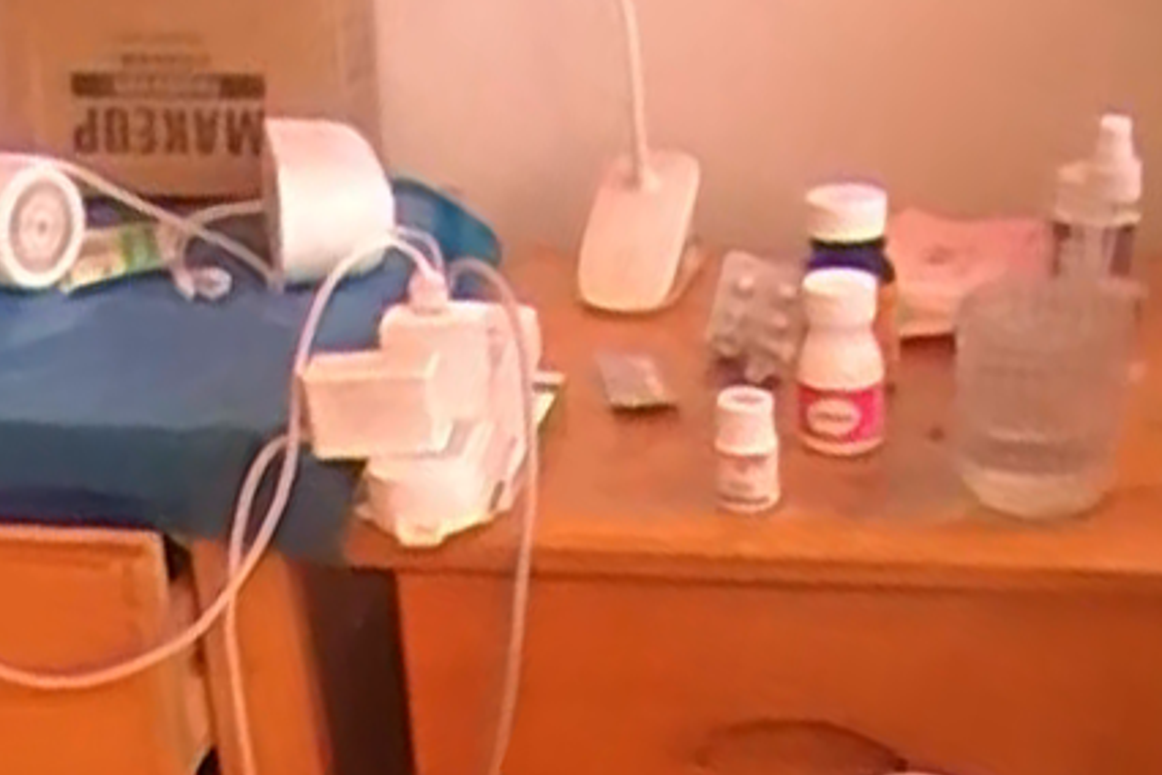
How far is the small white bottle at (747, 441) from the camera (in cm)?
89.5
